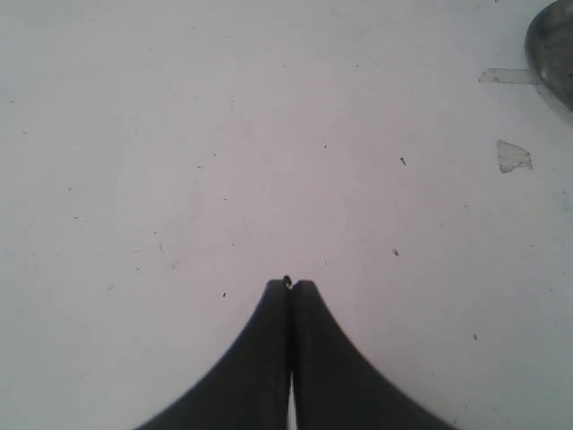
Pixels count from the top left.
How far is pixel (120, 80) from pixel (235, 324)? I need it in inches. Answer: 11.0 in.
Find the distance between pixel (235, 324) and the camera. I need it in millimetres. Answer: 254 mm.
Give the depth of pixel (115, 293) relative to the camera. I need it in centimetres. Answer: 27.2 cm.
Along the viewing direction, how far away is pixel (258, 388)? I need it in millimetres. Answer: 69 mm.
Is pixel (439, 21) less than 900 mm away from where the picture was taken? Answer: Yep.
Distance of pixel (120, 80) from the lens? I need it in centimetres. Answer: 42.1 cm.
